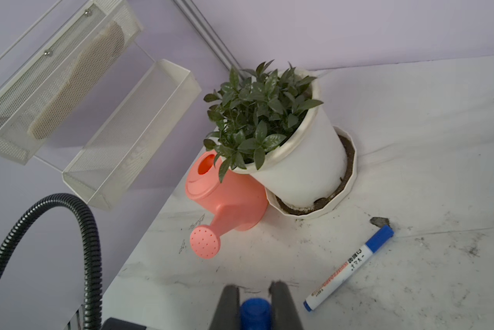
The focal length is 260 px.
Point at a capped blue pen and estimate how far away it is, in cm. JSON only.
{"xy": [347, 268], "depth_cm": 31.2}
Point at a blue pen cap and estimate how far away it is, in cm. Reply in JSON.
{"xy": [254, 326], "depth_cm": 7.8}
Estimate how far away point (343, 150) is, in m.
0.396
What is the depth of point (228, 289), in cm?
9.2
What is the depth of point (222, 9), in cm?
63.7
